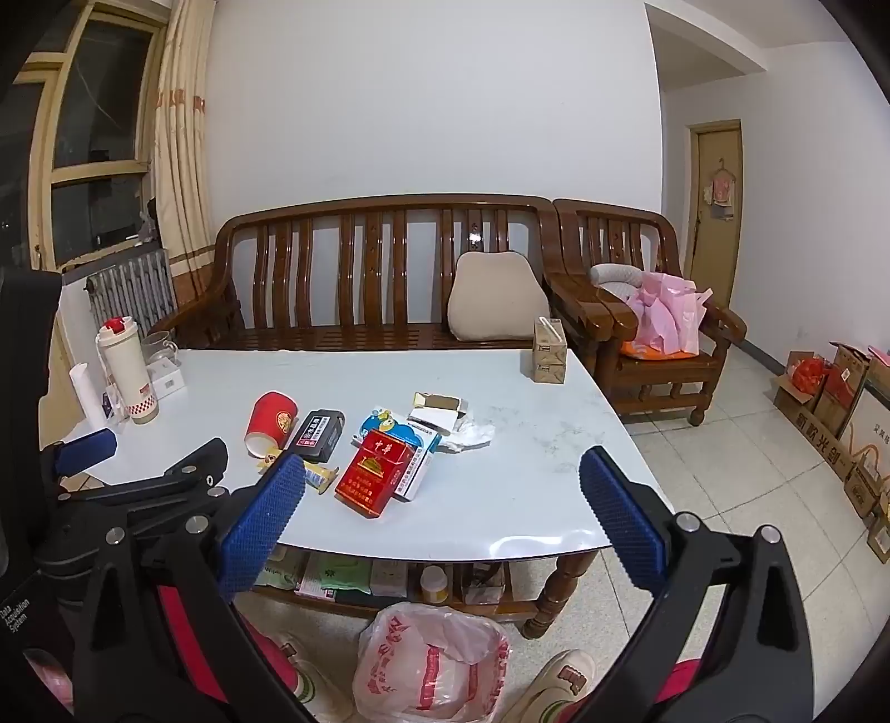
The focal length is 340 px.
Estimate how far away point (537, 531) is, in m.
0.32
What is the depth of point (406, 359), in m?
0.69
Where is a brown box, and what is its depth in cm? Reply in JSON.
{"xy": [548, 352], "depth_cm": 56.2}
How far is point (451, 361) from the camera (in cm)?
67.7
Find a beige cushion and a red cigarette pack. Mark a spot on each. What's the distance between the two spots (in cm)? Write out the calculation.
Beige cushion: at (499, 300), depth: about 130.9 cm
Red cigarette pack: at (378, 465), depth: about 35.4 cm
Offset in the image plane: about 44.1 cm
Depth offset = 130.9 - 35.4 = 95.5 cm
Distance = sqrt(offset in the image plane^2 + depth offset^2) = sqrt(44.1^2 + 95.5^2) = 105.2 cm
